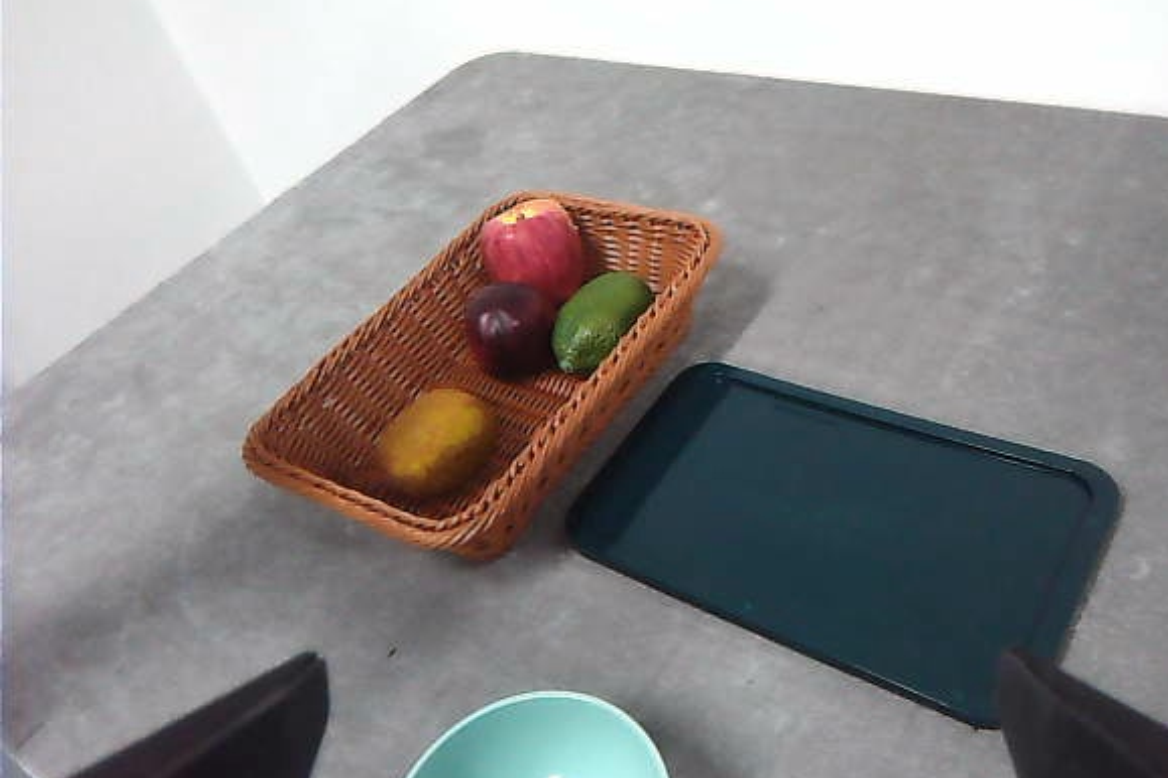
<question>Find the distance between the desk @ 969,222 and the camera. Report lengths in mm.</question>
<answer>646 millimeters.</answer>
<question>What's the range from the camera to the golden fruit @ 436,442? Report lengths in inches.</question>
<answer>Estimated at 20.7 inches.</answer>
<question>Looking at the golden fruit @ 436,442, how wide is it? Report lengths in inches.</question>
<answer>2.8 inches, roughly.</answer>
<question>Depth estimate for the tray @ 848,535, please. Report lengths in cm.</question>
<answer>Somewhere near 48.2 centimeters.</answer>
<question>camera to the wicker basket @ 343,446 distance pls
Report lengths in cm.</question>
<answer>The wicker basket @ 343,446 sits about 59.0 centimeters away.</answer>
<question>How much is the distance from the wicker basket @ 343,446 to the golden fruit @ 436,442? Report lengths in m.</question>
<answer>~0.100 meters</answer>
